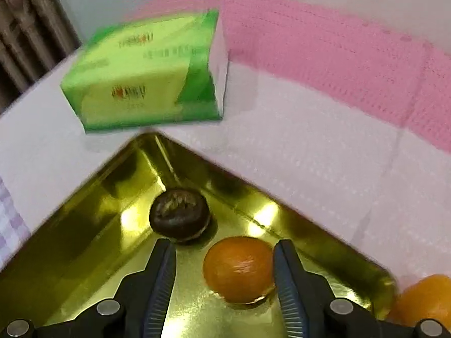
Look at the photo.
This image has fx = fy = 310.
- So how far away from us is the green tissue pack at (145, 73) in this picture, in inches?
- 8.5in
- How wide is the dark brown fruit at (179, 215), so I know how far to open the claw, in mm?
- 38mm
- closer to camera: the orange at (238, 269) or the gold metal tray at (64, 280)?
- The orange
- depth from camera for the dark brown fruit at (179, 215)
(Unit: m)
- 0.183m
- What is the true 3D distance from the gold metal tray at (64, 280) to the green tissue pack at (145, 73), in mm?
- 161mm
